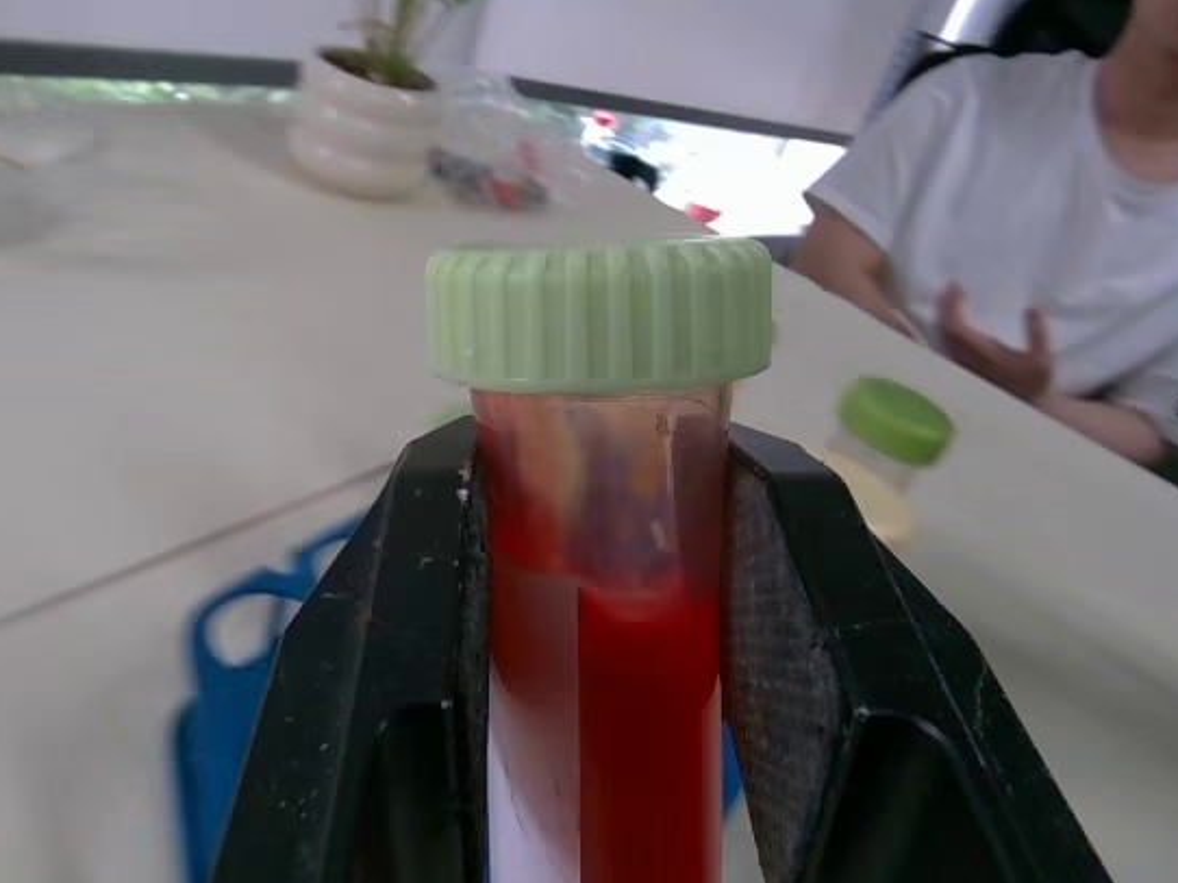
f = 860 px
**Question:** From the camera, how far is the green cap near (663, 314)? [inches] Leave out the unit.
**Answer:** 3

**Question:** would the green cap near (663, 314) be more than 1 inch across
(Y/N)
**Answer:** N

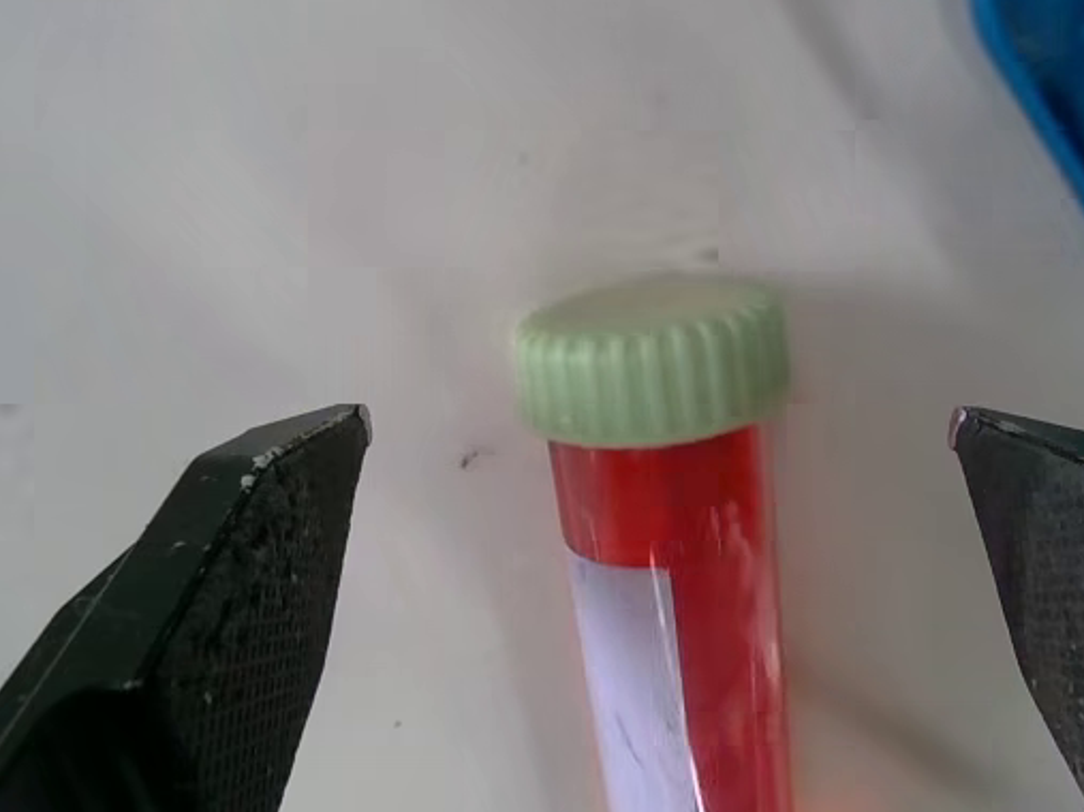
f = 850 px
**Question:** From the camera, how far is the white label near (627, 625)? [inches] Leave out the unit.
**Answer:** 4

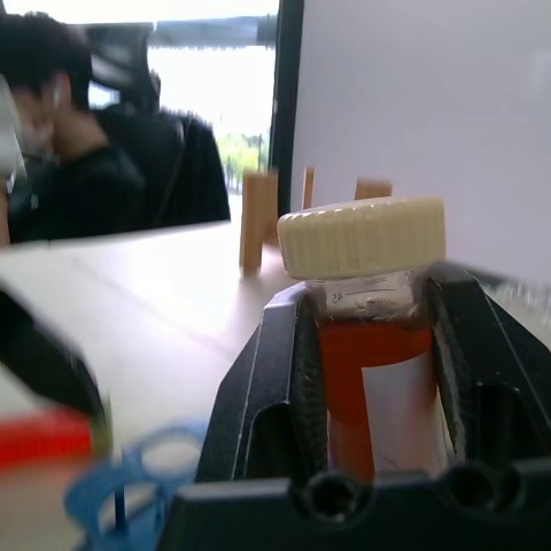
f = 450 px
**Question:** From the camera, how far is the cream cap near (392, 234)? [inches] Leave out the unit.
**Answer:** 3

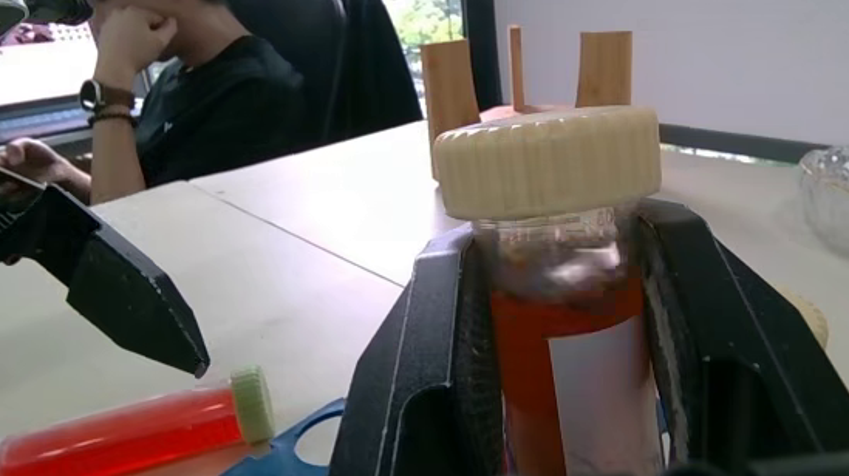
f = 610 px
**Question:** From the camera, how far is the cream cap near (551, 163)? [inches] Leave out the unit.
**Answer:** 3

